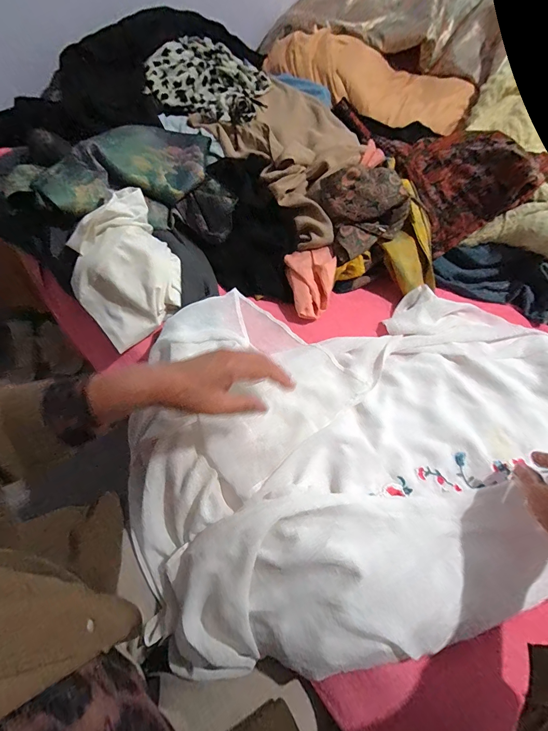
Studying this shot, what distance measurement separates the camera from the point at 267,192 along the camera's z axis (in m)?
0.597

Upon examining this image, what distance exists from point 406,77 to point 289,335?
2.919ft

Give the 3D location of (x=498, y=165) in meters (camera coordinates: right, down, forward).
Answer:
(0.398, -0.353, 0.579)

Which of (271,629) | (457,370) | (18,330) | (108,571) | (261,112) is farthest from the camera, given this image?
(18,330)

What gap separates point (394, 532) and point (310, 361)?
0.843ft

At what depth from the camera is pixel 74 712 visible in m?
0.214

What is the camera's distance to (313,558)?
1.205 ft

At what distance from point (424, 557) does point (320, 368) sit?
0.900 feet

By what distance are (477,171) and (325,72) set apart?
47.6cm

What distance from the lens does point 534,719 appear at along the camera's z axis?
0.252 m

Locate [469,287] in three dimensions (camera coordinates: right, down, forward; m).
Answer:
(0.384, -0.152, 0.642)

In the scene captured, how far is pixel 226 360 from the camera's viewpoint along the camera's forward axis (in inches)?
14.02

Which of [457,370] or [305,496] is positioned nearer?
[305,496]

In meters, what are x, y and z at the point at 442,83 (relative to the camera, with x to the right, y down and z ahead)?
(0.434, -0.725, 0.842)

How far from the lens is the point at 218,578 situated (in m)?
0.386

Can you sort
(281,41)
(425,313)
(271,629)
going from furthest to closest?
(281,41)
(425,313)
(271,629)

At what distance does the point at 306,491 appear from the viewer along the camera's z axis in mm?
408

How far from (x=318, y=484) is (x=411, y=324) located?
32.3 centimetres

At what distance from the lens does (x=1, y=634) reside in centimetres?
20.2

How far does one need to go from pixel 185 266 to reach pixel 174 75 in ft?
1.653

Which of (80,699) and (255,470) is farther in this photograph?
(255,470)

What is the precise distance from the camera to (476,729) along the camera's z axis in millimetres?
309

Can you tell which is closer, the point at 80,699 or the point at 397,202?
the point at 80,699
